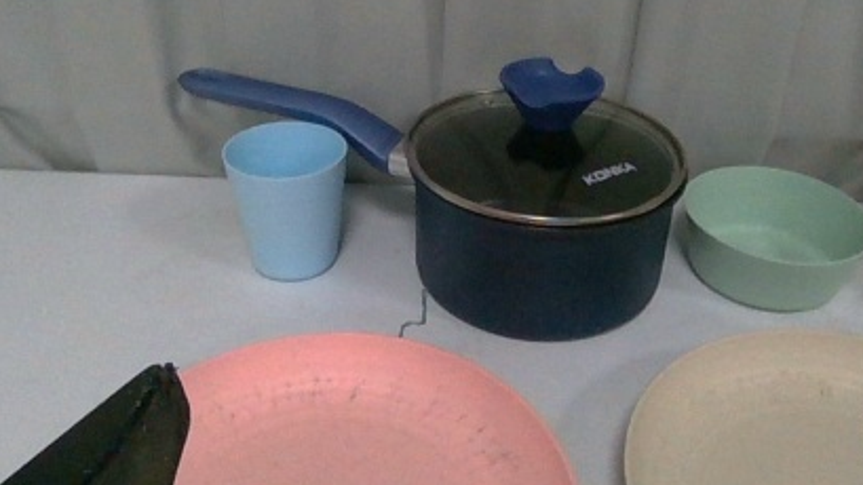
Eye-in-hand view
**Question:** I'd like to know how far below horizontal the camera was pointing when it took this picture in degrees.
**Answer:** 34 deg.

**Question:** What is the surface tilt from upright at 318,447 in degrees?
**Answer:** 90 deg.

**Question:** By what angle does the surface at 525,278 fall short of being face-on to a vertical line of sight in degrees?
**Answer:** 84 deg.

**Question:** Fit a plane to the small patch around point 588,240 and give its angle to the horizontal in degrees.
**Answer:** 82 deg.

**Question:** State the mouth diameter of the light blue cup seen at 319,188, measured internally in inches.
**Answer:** 2.8in.

